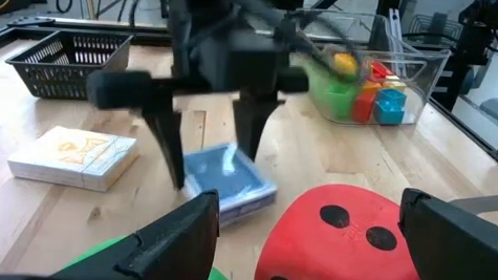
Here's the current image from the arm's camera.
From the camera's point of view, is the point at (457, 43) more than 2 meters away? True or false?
false

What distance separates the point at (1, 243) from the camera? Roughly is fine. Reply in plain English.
The camera is separated from the point at (1, 243) by 0.27 meters.

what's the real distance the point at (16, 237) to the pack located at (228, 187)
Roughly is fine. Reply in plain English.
The Euclidean distance from the point at (16, 237) to the pack located at (228, 187) measures 0.16 meters.

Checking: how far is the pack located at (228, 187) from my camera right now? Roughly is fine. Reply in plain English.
By my estimate, the pack located at (228, 187) is 0.29 meters from the camera.

